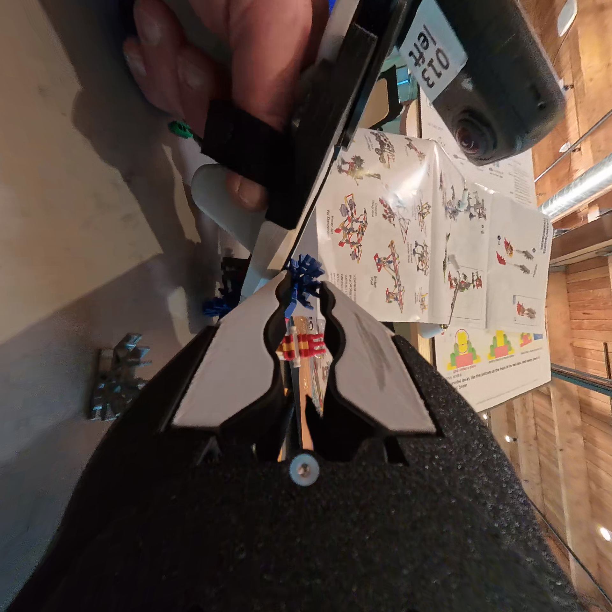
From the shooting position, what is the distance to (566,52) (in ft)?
9.848

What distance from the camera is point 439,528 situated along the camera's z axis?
44 mm

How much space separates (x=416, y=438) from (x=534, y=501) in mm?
6617

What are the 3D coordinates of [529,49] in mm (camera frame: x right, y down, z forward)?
(87, -99, 99)

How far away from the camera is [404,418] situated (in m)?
0.066

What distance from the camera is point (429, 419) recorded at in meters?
0.065

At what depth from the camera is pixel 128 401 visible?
0.341 ft

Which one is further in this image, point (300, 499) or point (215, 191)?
point (215, 191)

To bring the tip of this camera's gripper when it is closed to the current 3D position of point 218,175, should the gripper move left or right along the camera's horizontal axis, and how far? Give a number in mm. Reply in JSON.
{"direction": "left", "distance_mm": 43}

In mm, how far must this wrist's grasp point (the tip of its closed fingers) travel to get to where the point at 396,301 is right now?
92

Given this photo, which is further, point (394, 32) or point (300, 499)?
point (394, 32)

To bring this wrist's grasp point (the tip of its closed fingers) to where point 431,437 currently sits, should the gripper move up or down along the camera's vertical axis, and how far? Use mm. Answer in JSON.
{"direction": "down", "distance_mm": 46}

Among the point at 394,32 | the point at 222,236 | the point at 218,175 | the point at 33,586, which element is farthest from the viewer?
the point at 222,236

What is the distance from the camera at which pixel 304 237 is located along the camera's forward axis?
0.191m

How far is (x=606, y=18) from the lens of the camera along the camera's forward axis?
273.6 cm

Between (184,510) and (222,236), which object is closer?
(184,510)

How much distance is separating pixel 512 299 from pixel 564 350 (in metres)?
4.523

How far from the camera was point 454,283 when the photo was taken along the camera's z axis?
0.311 metres

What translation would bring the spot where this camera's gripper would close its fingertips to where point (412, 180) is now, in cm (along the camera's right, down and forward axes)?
(9.7, -10.0, 8.2)

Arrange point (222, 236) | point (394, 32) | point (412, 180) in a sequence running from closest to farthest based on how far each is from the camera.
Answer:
1. point (394, 32)
2. point (222, 236)
3. point (412, 180)

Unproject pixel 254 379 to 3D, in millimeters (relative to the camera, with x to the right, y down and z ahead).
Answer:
(-15, 22, 75)

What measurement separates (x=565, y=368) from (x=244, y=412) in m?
4.481

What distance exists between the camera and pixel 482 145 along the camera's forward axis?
0.133 metres

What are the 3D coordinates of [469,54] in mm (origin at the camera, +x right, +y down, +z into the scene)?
(67, -104, 106)

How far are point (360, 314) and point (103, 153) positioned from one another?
137mm

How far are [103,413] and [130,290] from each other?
0.184 feet

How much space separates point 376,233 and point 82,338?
189 mm
